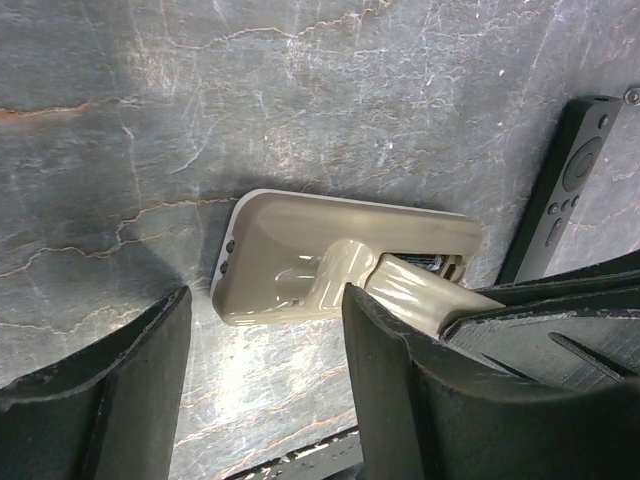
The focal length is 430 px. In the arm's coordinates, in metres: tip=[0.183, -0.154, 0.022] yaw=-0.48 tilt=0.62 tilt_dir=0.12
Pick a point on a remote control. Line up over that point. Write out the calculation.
Remote control: at (591, 112)
Where the gripper would land: (266, 296)
Gap right in the picture ≈ 0.193 m
Gap up in the picture ≈ 0.039 m
Picture right, in the arm's axes = (cos(yaw), sin(yaw)) = (cos(-0.48), sin(-0.48)) = (0.887, -0.462)
Picture up, in the arm's axes = (-sin(yaw), cos(yaw)) = (0.462, 0.887)
Move = gap right * picture right + gap up * picture up = 0.193 * (0.887, -0.462) + 0.039 * (0.462, 0.887) = (0.189, -0.055) m
Goal = tip + move = (0.183, -0.154) + (0.189, -0.055) = (0.372, -0.209) m
Length of the move = sqrt(0.189^2 + (-0.055)^2) = 0.197 m
Already lined up (within 0.02 m)? 0.197 >= 0.02, so no
